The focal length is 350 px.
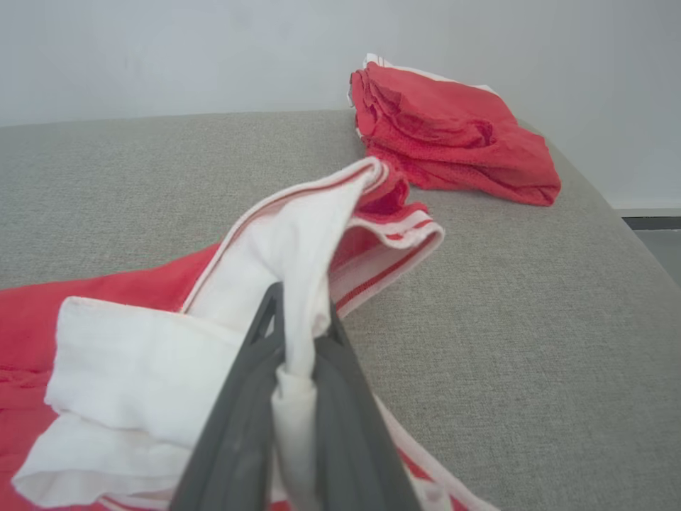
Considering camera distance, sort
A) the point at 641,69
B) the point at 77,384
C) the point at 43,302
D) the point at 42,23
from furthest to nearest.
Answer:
the point at 641,69, the point at 42,23, the point at 43,302, the point at 77,384

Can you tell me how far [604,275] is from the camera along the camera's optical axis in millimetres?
246

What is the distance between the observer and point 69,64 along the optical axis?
1.505 feet

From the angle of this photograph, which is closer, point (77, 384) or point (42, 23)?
point (77, 384)

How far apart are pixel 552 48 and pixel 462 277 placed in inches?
18.60

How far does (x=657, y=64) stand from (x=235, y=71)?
613mm

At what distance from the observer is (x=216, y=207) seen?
251 mm

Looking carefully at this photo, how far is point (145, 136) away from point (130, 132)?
2.1cm

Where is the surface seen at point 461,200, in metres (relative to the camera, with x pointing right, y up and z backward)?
(0.091, 0.042, -0.280)

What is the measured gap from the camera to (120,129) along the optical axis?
0.340 m

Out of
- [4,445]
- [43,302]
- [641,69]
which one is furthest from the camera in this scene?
[641,69]

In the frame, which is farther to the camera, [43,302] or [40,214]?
[40,214]

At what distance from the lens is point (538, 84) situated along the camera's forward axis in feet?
1.821

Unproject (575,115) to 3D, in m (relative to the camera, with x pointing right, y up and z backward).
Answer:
(0.369, 0.221, -0.592)

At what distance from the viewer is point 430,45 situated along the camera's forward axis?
50.3cm

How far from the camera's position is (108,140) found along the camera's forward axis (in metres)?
0.321

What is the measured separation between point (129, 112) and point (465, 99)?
18.82 inches

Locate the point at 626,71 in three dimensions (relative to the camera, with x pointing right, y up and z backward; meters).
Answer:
(0.416, 0.269, -0.549)

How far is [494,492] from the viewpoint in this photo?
0.485ft

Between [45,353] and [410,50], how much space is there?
1.764 ft

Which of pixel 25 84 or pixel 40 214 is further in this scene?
pixel 25 84

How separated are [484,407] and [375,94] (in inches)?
9.43

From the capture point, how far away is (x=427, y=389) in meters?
0.176
